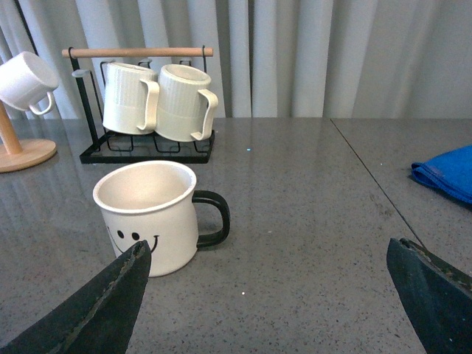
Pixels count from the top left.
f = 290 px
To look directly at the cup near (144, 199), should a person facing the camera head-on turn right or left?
right
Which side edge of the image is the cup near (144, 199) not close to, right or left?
right
